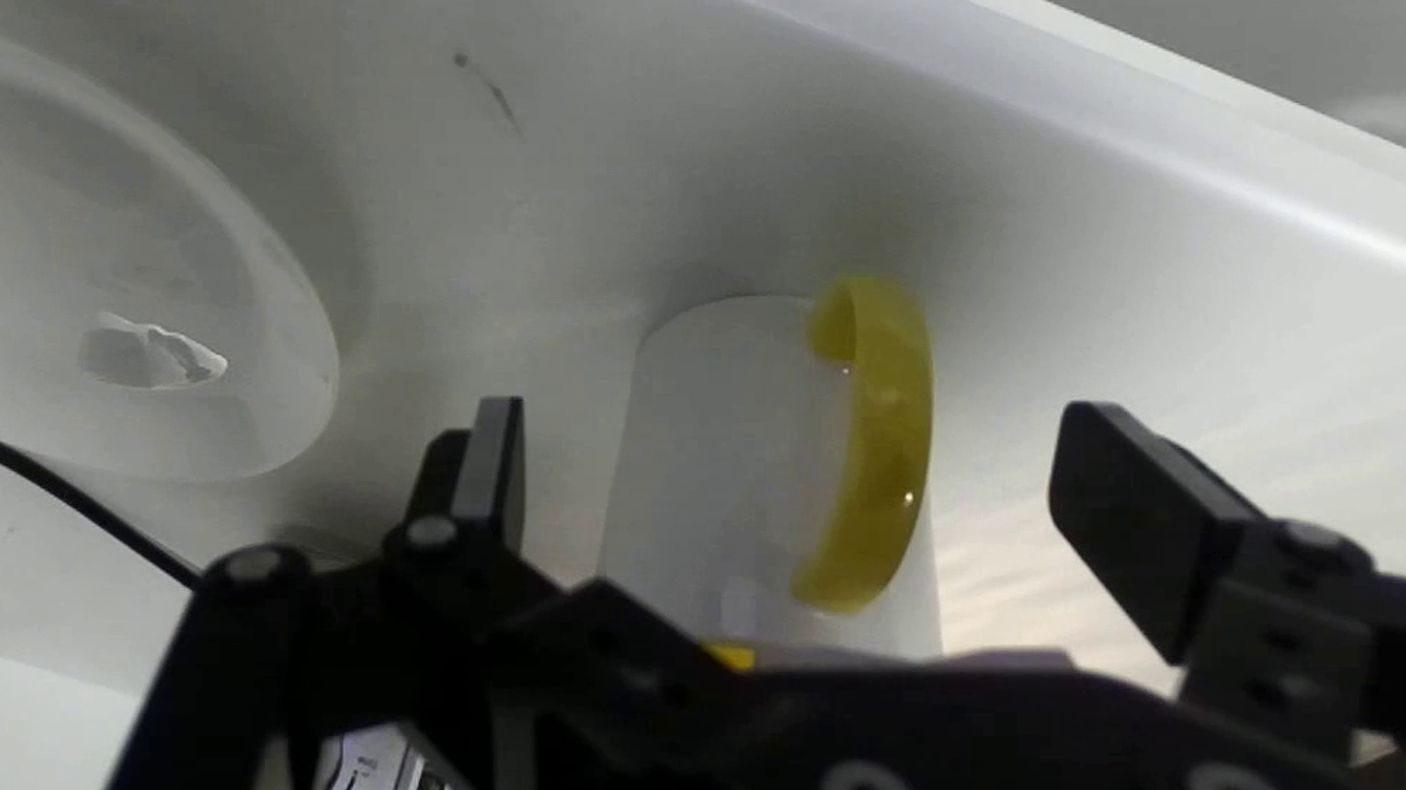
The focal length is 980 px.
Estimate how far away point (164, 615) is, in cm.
47.6
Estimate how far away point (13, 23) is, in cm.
22.7
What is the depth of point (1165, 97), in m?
0.215
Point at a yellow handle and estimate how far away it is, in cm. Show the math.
Position in the image: (869, 333)
Edges: (855, 610), (875, 279)
Size in pixels = √((875 − 855)² + (610 − 279)²) = 332 px
True size ≈ 6.9 cm
Depth = focal length × true size / size in pixels = 980 × 6.9 / 332 = 20.4 cm
